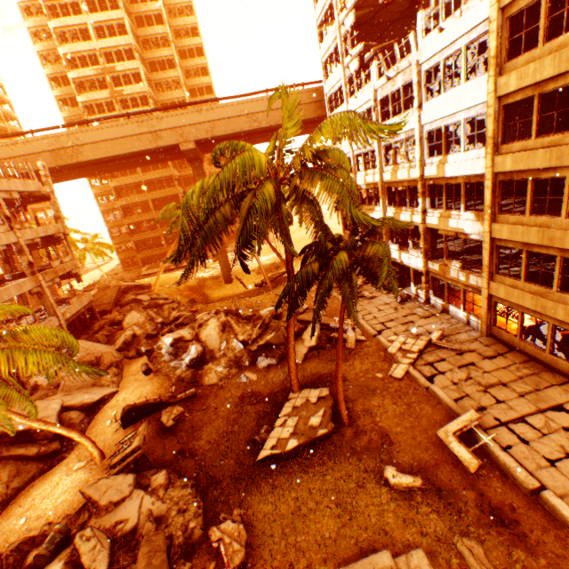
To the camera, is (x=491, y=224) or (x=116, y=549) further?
(x=491, y=224)

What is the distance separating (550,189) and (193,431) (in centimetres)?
2595

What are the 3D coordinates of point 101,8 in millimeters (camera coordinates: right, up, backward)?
(-26851, 40571, -41812)

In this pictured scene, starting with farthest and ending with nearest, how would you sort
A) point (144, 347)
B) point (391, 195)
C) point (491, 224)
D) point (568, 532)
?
1. point (391, 195)
2. point (144, 347)
3. point (491, 224)
4. point (568, 532)

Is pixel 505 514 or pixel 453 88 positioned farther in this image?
pixel 453 88

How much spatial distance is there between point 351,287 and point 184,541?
9.46 m

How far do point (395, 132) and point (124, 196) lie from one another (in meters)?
53.9

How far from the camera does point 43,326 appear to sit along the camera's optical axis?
35.8ft

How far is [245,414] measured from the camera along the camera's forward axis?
13797 millimetres

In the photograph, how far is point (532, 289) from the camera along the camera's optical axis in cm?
1265

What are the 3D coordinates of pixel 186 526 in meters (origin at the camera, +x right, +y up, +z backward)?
(-3.21, -7.91, -9.29)

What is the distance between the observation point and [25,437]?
1296 centimetres

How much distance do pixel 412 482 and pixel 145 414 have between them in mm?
12175

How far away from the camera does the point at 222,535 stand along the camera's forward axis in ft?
26.5

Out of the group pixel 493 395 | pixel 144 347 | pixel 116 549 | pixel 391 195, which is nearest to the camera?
pixel 116 549

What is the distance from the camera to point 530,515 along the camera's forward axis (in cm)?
821

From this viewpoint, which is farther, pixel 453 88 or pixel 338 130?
pixel 453 88

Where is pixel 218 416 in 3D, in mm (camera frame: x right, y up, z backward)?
(-3248, -6475, -13953)

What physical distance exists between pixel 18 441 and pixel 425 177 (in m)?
25.2

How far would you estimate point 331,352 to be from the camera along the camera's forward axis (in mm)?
17000

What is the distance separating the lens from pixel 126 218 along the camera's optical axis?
156 feet

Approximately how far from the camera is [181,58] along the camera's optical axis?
178 feet

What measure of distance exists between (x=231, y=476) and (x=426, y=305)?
16160mm
